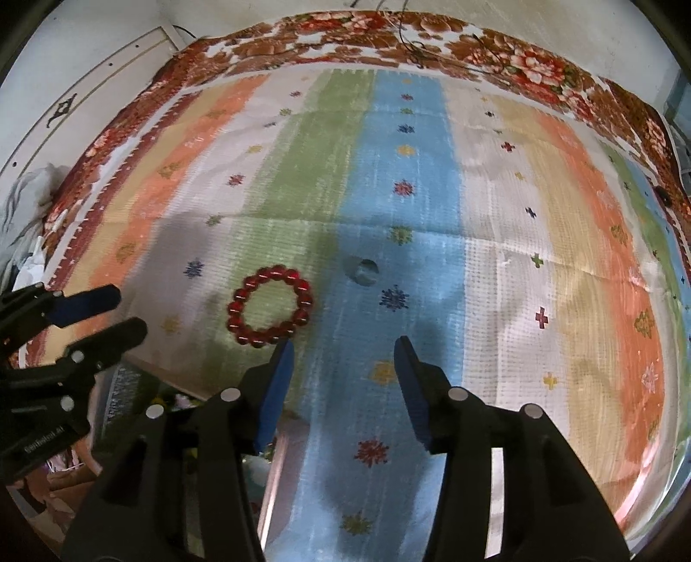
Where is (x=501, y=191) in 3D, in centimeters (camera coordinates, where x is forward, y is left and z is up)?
(24.5, -17.2, 9.8)

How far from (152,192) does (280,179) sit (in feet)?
0.675

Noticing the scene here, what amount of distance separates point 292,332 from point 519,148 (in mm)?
376

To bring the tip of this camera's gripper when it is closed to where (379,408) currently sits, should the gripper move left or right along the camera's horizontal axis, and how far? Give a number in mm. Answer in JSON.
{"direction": "right", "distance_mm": 22}

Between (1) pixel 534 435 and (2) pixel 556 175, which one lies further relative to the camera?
(2) pixel 556 175

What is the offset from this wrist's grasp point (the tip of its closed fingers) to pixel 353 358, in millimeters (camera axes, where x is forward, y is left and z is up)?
(59, -5, -21)

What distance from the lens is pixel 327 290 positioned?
0.700 feet

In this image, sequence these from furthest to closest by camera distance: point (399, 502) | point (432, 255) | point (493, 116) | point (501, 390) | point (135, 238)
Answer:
1. point (493, 116)
2. point (135, 238)
3. point (432, 255)
4. point (501, 390)
5. point (399, 502)

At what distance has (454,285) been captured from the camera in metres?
0.207

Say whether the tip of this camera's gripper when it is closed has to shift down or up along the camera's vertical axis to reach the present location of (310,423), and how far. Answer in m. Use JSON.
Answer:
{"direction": "down", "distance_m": 0.066}

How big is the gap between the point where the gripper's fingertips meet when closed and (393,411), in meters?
0.074

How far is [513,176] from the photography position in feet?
0.836

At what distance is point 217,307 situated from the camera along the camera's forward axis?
212 millimetres

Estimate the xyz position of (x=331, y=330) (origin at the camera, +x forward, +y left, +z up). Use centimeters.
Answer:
(19.9, 1.0, -3.8)

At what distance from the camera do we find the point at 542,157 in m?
0.275

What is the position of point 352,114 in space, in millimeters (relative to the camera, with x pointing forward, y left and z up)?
(326, -9, 235)

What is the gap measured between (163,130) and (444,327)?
59.3cm

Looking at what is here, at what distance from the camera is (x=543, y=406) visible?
151mm

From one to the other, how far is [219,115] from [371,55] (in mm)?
380

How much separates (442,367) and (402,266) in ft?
0.288

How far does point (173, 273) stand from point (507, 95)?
64.9cm

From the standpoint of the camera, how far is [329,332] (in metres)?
0.199

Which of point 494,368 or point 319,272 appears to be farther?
point 319,272

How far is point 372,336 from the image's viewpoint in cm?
19.4

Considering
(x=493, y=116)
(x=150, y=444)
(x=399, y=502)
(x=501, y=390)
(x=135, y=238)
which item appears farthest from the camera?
(x=493, y=116)

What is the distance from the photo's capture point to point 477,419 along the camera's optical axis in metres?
0.064

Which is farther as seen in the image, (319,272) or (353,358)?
(319,272)
